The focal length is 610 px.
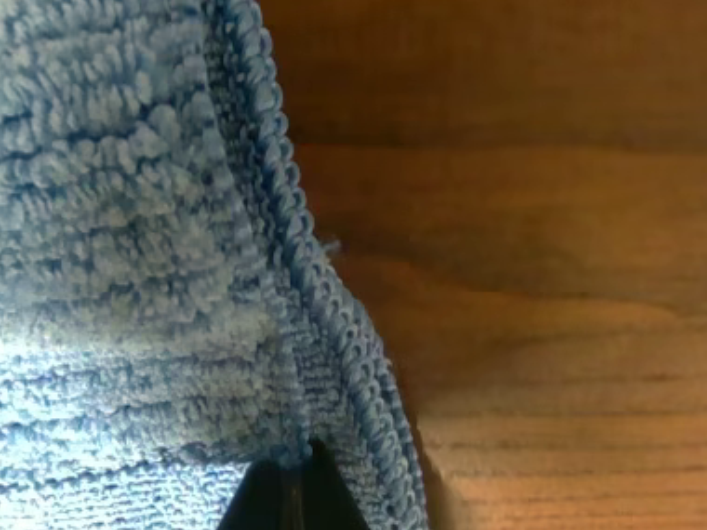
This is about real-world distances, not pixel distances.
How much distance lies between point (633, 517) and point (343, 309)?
6.0 cm

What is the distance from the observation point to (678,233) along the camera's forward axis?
0.081 metres

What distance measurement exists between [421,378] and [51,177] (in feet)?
0.190

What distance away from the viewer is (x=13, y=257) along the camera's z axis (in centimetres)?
7.6

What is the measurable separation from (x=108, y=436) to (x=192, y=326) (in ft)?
0.080

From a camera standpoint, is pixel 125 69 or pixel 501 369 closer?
pixel 125 69

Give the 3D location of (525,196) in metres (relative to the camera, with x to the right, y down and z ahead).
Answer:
(0.022, -0.009, 0.079)

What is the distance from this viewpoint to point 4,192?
0.073 m

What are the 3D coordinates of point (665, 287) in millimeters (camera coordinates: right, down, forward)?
(41, 3, 84)

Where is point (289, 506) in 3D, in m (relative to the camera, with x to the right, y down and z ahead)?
(-0.008, 0.030, 0.074)

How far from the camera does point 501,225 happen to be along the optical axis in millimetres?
81

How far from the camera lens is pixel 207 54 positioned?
6.8 centimetres

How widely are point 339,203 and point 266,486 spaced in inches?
1.48

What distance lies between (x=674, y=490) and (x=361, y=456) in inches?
1.91

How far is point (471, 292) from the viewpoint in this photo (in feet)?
0.278

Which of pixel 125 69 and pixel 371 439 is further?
pixel 371 439

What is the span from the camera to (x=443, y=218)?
3.17 inches

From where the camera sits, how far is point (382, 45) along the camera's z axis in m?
0.072

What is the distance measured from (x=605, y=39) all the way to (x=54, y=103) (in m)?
0.065

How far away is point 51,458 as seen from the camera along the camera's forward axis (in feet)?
0.293
